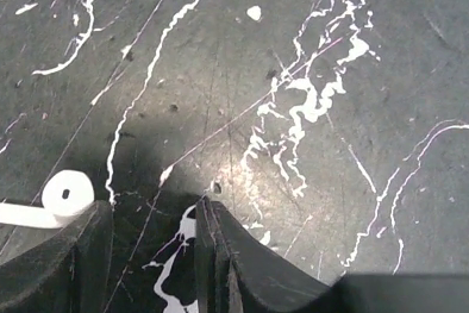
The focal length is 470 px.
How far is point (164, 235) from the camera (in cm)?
15.5
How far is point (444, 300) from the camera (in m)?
0.033
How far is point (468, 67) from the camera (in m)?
0.160
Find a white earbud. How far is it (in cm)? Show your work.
Location: (67, 193)
Edge pixels: (13, 224), (90, 184)
Size in pixels = √((90 - 13)² + (224 - 184)²) = 87 px
Physical size ≈ 2.9 cm
Distance from the camera = focal length × physical size / size in pixels = 470 × 2.9 / 87 = 15.7 cm
